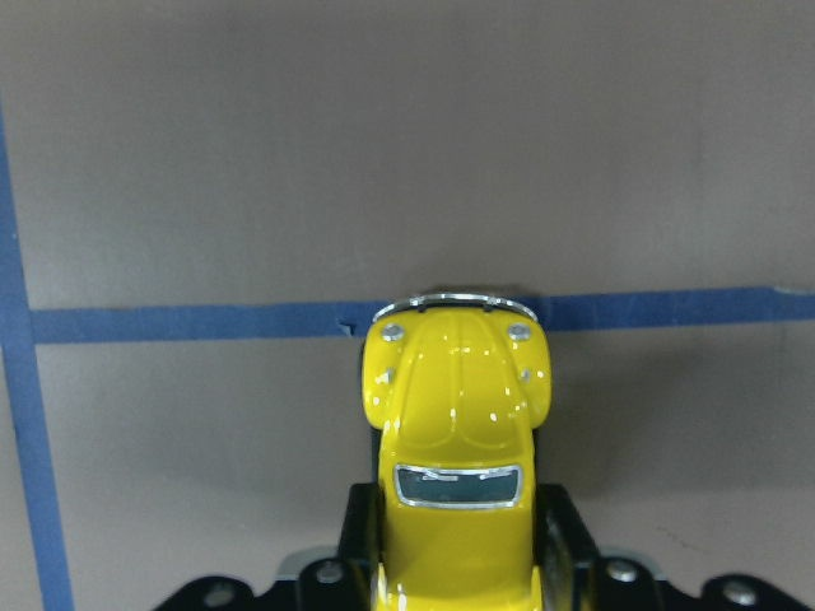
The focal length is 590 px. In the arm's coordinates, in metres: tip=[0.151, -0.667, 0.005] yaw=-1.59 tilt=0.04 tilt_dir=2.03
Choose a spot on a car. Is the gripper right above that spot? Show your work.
Car: at (456, 407)
Where the gripper would land: (456, 519)
Gap right in the picture ≈ -0.001 m
Gap up in the picture ≈ 0.036 m
Picture right, in the arm's axes = (cos(yaw), sin(yaw)) = (cos(-1.59), sin(-1.59)) = (-0.019, -1.000)
Picture up, in the arm's axes = (-sin(yaw), cos(yaw)) = (1.000, -0.019)
Move = gap right × picture right + gap up × picture up = -0.001 × (-0.019, -1.000) + 0.036 × (1.000, -0.019) = (0.036, 0.000) m
New position = tip + move = (0.151, -0.667) + (0.036, 0.000) = (0.187, -0.667) m
Length of the move = √(0.036² + 0.000²) = 0.036 m
Lined up (within 0.02 m)? 0.036 ≥ 0.02, so no
